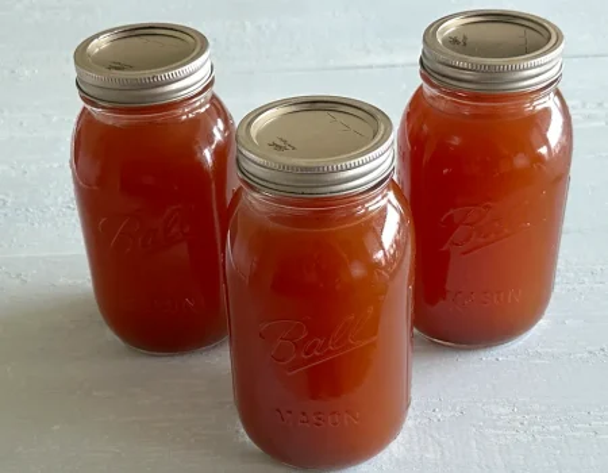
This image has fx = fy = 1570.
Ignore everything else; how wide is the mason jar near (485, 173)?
I'd put it at 90mm.
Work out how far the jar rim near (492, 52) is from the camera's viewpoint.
The jar rim near (492, 52) sits about 829mm away.
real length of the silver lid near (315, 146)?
Approximately 74mm.
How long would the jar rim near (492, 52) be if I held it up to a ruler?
Somewhere around 73mm.
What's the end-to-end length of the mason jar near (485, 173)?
About 180mm, I think.
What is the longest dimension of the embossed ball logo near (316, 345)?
About 52mm, I think.
